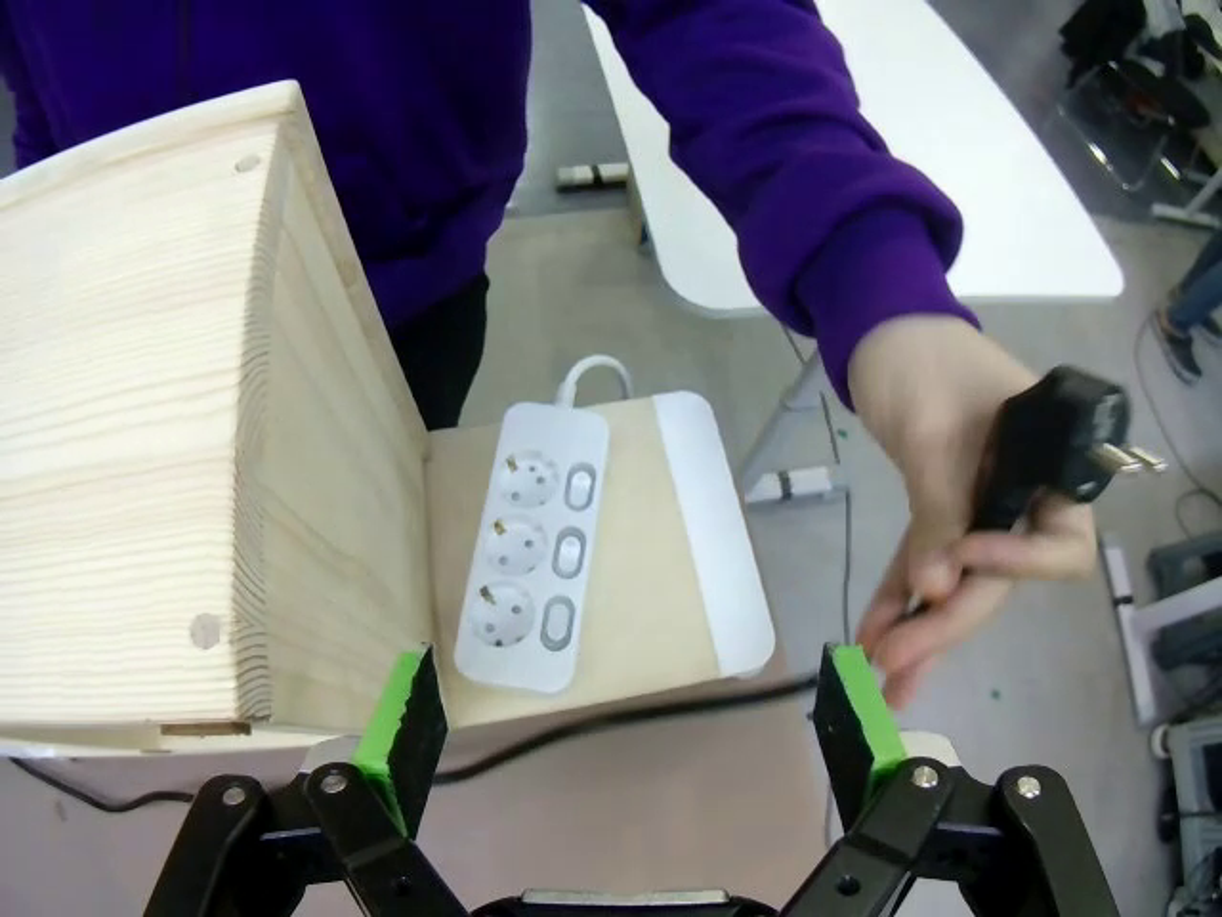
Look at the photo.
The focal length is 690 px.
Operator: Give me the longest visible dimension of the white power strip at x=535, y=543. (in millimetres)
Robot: At full length, the white power strip at x=535, y=543 measures close to 173 mm.
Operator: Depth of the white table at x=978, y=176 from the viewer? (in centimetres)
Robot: The range from the camera to the white table at x=978, y=176 is 69.8 cm.
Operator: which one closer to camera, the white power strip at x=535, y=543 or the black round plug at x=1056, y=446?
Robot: Of the white power strip at x=535, y=543 and the black round plug at x=1056, y=446, nearest the camera position is the black round plug.
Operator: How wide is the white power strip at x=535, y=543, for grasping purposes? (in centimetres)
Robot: The estimated width of the white power strip at x=535, y=543 is 6.8 cm.
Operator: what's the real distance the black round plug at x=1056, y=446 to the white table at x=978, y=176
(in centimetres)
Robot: The actual distance between the black round plug at x=1056, y=446 and the white table at x=978, y=176 is close to 68.4 cm.
